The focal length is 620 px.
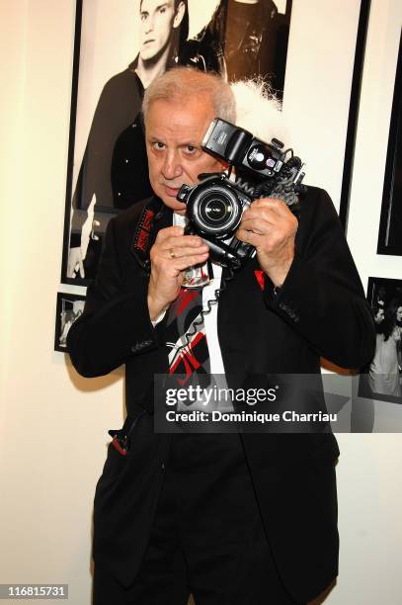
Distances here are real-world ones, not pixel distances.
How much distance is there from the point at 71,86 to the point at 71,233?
0.43 meters

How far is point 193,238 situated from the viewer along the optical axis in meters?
1.08

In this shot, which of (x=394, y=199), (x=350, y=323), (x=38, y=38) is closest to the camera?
(x=350, y=323)

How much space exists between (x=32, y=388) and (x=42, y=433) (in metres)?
0.14

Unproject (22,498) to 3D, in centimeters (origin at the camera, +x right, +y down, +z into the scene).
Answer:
(-57, 62, 199)

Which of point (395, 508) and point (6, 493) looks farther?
point (6, 493)

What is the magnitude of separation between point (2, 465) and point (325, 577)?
1216mm

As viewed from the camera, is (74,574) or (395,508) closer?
(395,508)

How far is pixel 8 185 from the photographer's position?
1.91 metres

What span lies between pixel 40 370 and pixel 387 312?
106 cm

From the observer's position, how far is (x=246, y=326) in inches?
45.9

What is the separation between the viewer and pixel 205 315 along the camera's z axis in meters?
1.19

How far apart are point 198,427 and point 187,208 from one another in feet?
1.34

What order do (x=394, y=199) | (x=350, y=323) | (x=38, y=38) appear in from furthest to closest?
1. (x=38, y=38)
2. (x=394, y=199)
3. (x=350, y=323)

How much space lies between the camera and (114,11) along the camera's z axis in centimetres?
172

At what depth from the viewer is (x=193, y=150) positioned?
1213 mm

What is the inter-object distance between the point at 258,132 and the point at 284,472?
33.0 inches

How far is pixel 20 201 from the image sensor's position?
1925mm

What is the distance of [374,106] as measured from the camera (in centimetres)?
145

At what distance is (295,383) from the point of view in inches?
47.2

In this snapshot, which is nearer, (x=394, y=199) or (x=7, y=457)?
(x=394, y=199)

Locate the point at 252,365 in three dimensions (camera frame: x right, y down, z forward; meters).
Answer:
(0.09, 0.12, 1.15)

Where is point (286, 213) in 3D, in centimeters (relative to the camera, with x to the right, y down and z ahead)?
(14, -15, 104)
